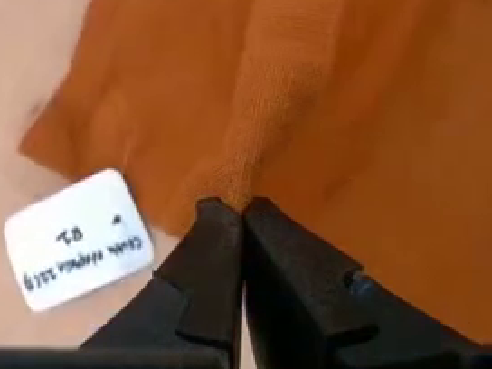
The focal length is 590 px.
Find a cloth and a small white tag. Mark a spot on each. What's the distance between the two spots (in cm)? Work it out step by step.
Cloth: pixel (418, 40), depth ≈ 18.5 cm
Small white tag: pixel (80, 246), depth ≈ 20.0 cm
Offset in the image plane ≈ 12.9 cm
Depth offset = 20.0 - 18.5 = 1.5 cm
Straight-line distance = √(offset in the image plane² + depth offset²) = √(12.9² + 1.5²) = 13.0 cm
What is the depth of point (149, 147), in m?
0.198
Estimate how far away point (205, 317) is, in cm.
6.5
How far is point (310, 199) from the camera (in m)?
0.184
